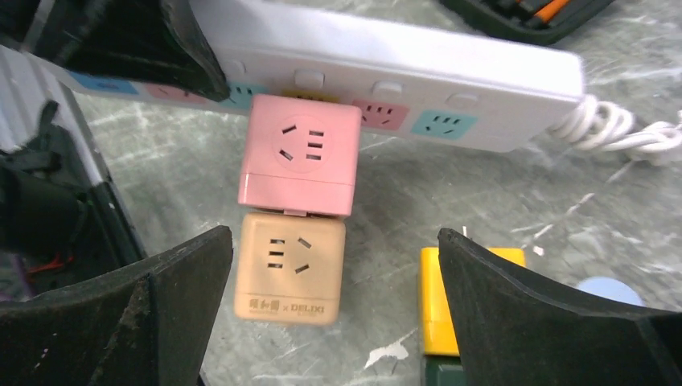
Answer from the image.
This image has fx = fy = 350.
Input: Is pulling the tan cube adapter seen at (289, 269) to the left in the photo a way to move it away from the white power strip seen at (402, 72)?
a) yes
b) no
Output: a) yes
Input: In a mirror-image copy of this photo, is the tan cube adapter seen at (289, 269) to the right or left of the white power strip seen at (402, 72)?
a) right
b) left
Output: a) right
